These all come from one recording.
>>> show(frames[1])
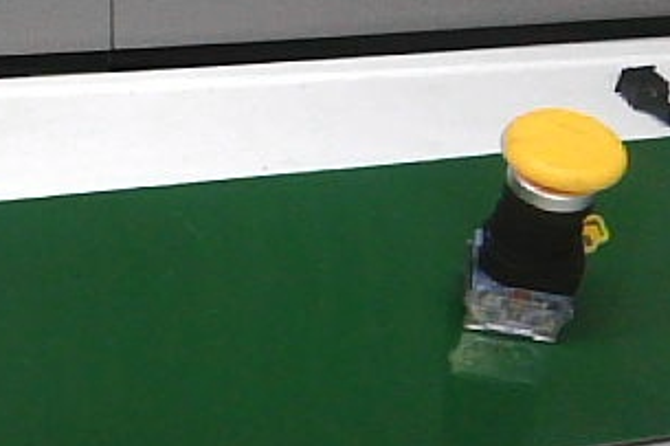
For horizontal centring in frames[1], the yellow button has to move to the left.
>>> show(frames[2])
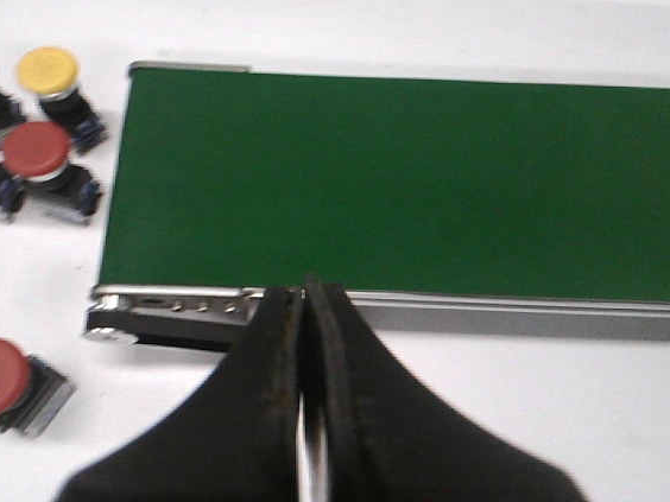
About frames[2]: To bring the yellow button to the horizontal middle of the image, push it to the right.
